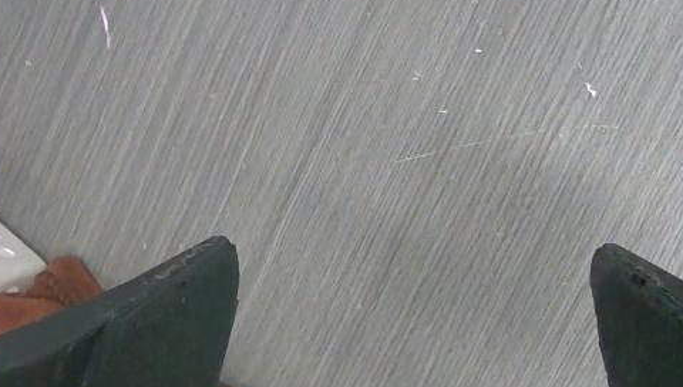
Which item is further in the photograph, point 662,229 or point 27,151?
point 27,151

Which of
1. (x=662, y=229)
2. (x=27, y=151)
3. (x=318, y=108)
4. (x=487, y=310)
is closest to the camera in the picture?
(x=662, y=229)

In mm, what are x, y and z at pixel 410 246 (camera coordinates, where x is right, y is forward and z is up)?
(35, 309, -27)

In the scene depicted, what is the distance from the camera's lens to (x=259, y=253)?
0.336 m

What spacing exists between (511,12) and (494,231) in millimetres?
107

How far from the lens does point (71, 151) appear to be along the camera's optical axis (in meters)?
0.375

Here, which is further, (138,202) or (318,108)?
(138,202)

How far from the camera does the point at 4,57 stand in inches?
15.35

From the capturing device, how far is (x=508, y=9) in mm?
290

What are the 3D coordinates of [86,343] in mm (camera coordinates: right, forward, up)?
(-35, 90, -21)

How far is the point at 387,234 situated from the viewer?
1.025ft

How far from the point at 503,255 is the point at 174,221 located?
18.0cm

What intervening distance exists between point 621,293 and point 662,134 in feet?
0.603

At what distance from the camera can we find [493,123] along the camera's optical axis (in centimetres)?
29.4

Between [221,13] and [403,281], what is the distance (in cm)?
17.4

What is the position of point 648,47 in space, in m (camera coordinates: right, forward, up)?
(0.143, 0.269, 0.068)

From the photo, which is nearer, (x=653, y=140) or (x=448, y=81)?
(x=653, y=140)

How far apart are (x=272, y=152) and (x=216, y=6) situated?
0.087m

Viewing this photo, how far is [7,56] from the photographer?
15.33 inches

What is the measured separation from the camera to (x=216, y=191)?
0.344 m

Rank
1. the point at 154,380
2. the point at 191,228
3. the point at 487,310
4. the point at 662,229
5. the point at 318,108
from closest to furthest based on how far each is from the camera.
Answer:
the point at 154,380
the point at 662,229
the point at 487,310
the point at 318,108
the point at 191,228

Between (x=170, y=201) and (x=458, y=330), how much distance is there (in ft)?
0.566

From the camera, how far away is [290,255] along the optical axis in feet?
1.084
